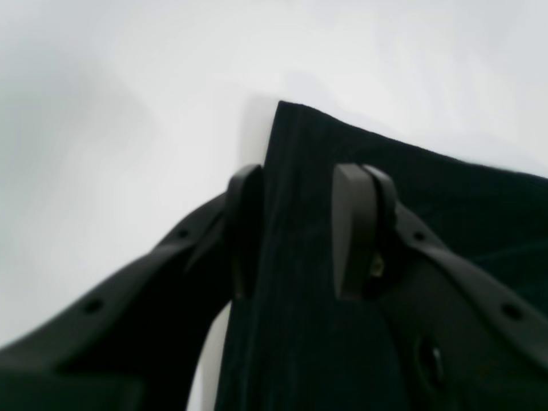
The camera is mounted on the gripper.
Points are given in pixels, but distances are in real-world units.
Judging from the image, how far is the spot at pixel <177, 203> from the spot at pixel <141, 232>?
1.1 inches

From the spot at pixel <252, 80>, how far is the spot at pixel <190, 33>?
2.1 inches

distance camera the spot at pixel <141, 232>
7.7 inches

The spot at pixel <546, 300> is how far from the camera?
8.1 inches

How far is the spot at pixel <416, 46> from me, looking through this camera?
8.5 inches

